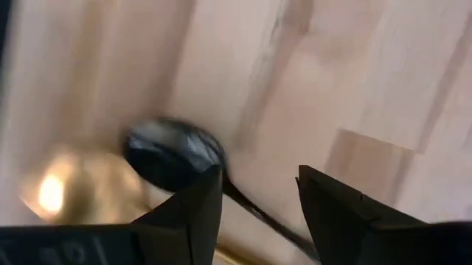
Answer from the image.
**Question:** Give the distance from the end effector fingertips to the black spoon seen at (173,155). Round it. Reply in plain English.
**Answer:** 2 inches away.

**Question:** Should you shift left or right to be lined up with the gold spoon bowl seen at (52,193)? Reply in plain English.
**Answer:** For the gold spoon bowl seen at (52,193), it's left.

